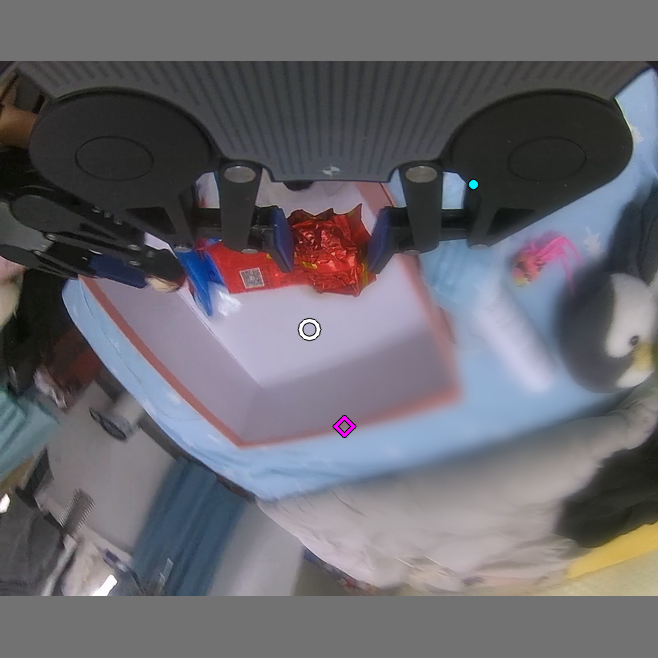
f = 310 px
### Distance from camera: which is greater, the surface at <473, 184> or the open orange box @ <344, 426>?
The open orange box @ <344, 426>.

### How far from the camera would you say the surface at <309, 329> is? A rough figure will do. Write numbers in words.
Forty centimetres.

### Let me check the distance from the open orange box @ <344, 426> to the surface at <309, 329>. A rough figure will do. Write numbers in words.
Fourteen centimetres.

